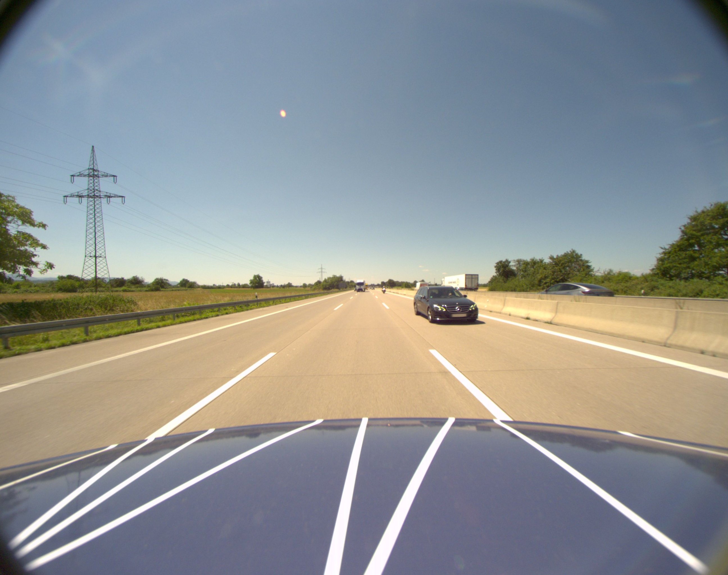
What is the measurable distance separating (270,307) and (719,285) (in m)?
42.6

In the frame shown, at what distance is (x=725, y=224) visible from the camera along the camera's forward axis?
26.3m

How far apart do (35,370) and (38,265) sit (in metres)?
16.9

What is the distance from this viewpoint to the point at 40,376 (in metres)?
5.31

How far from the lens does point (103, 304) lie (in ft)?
55.8

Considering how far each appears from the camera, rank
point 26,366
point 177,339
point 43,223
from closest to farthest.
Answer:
point 26,366 < point 177,339 < point 43,223

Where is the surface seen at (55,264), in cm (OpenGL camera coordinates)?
(-2226, 184, -1834)

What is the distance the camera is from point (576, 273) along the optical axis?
139ft

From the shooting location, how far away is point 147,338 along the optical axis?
9363 mm

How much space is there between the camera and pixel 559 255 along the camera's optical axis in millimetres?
51864

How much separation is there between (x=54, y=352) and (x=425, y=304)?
1342 centimetres

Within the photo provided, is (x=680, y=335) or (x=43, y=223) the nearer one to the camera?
(x=680, y=335)

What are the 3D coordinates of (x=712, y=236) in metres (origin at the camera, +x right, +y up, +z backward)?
(36.68, 5.67, -27.02)

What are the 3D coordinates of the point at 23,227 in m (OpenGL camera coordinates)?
(-20.17, 3.70, -15.08)

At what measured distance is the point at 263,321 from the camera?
13209 millimetres

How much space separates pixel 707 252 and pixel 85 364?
157 feet

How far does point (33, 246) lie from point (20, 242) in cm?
53

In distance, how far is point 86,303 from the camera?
16.2 meters

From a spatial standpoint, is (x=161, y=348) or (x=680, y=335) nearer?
(x=680, y=335)

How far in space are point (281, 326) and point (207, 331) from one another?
9.82ft

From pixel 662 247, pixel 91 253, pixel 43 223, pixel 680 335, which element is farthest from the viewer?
pixel 91 253

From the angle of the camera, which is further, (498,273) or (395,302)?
(498,273)

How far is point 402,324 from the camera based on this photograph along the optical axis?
10947 millimetres
